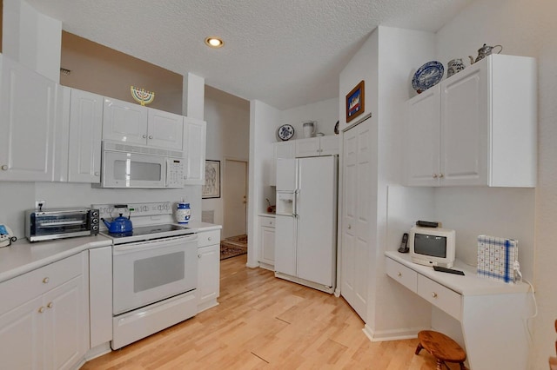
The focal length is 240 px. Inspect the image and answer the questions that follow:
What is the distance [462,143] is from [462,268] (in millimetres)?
912

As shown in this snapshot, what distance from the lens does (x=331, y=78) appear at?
3.17 metres

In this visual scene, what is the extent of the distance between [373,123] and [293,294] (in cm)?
229

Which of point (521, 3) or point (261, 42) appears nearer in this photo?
point (521, 3)

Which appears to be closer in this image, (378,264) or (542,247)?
(542,247)

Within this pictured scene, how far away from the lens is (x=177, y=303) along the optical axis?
231 cm

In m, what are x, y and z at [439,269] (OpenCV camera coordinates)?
(1.13, 0.60, 1.67)

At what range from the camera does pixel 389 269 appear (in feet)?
6.81

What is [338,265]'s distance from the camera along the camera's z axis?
304cm

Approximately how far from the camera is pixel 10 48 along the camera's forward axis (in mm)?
1832

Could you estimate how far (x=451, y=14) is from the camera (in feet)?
6.42

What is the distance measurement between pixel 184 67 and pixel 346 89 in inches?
78.9

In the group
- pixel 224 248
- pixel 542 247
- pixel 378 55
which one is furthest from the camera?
pixel 224 248

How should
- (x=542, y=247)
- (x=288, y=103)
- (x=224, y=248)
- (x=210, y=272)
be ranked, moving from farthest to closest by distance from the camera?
(x=224, y=248) > (x=288, y=103) > (x=210, y=272) > (x=542, y=247)

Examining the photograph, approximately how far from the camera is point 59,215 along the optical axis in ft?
6.42

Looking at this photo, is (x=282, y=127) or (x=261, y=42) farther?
(x=282, y=127)

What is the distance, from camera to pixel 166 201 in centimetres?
289

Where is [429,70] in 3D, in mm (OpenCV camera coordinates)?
(1259, -954, 1971)

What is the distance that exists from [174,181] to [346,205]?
2.02 metres

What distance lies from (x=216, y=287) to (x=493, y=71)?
304cm

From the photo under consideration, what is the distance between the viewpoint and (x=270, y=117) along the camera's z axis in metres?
4.29

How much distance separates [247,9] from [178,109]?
10.8 feet

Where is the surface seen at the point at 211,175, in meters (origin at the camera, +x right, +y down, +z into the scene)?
(-1.50, -0.22, 5.26)
